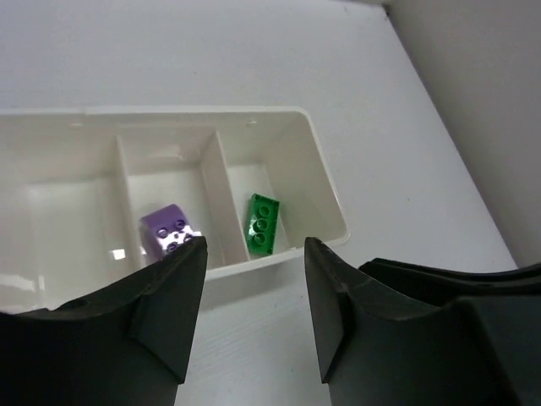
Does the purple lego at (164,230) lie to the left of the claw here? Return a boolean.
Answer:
true
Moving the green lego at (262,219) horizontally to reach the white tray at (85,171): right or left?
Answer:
left
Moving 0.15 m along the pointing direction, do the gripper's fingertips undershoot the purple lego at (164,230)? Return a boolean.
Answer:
false
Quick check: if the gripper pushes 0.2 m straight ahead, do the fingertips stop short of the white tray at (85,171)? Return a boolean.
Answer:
false
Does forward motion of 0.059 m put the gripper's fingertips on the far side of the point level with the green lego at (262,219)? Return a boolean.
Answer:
false
